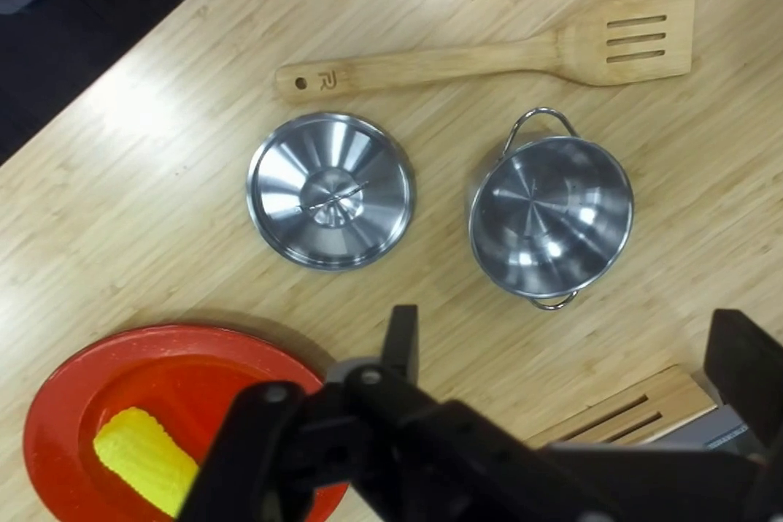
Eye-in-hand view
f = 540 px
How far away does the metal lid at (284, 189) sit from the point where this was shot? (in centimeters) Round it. 38 cm.
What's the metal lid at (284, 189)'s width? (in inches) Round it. 5 in.
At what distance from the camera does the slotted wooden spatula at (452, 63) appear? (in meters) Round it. 0.36 m.
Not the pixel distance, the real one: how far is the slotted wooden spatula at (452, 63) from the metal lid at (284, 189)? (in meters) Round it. 0.15 m.
